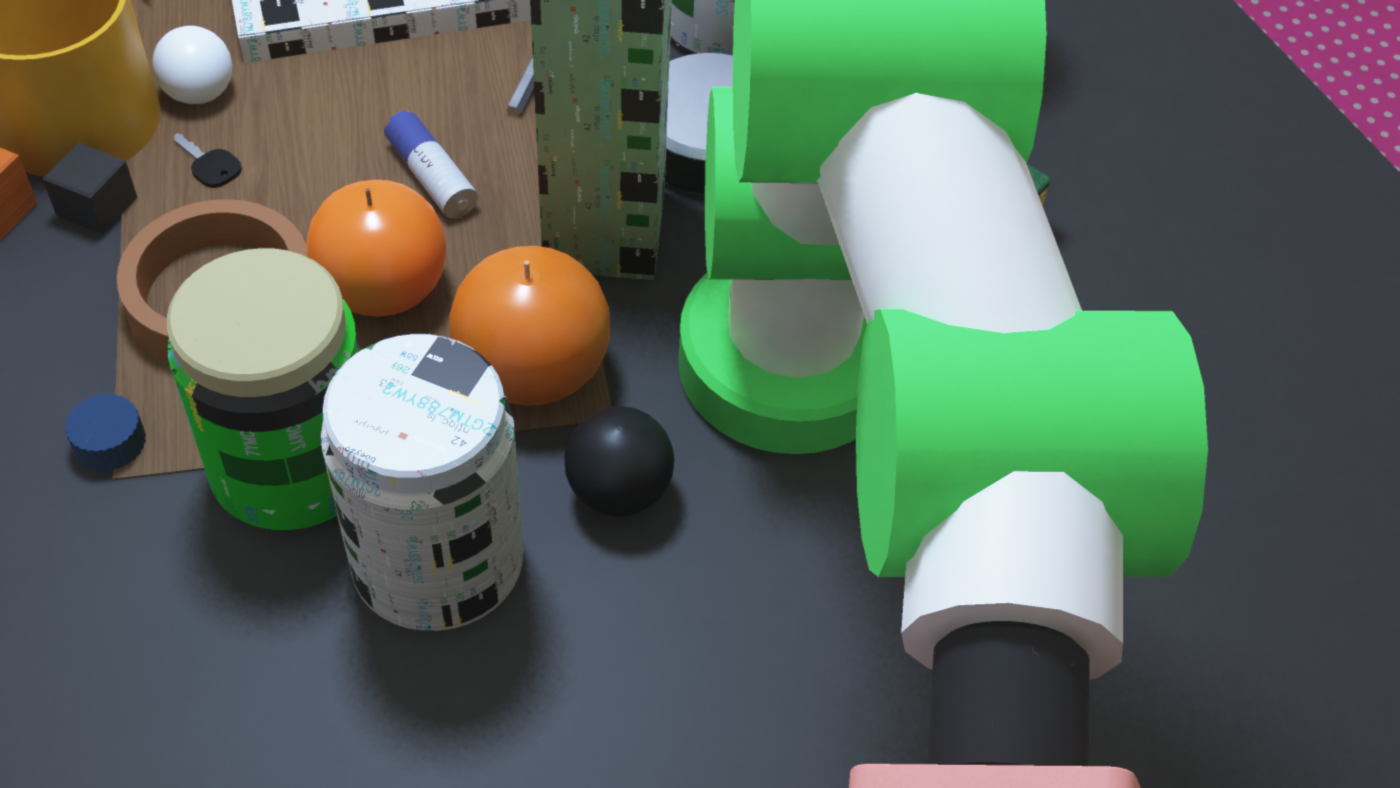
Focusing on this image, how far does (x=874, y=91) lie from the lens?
1.741 feet

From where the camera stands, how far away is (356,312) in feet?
2.800

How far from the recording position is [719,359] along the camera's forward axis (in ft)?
2.694

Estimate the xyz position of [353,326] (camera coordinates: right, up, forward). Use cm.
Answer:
(-15.2, 3.0, 74.2)

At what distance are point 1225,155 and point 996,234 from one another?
0.503 metres

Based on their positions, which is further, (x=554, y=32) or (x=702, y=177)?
(x=702, y=177)

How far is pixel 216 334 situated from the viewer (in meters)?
0.711

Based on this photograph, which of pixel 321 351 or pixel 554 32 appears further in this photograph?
pixel 554 32

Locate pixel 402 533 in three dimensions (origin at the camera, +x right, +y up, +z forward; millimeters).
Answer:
(-122, -57, 694)

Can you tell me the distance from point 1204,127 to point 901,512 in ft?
1.873

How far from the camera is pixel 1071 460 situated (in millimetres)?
499

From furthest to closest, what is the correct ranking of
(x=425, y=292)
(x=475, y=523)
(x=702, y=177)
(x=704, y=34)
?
(x=704, y=34) > (x=702, y=177) > (x=425, y=292) > (x=475, y=523)

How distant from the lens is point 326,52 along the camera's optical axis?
99.0cm

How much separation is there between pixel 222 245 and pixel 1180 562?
1.850ft

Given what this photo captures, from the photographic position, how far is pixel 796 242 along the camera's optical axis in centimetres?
72.7

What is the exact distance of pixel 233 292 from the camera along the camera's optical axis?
72.5 cm

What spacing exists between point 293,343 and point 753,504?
0.234m
